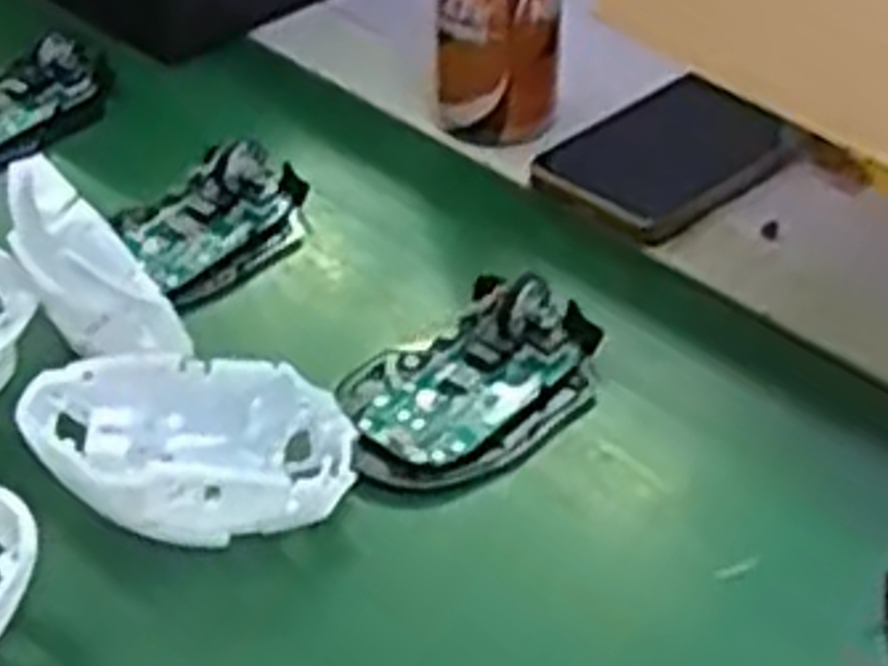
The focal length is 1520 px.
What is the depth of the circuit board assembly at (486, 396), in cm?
56.6
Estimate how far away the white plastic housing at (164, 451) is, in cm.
53.9
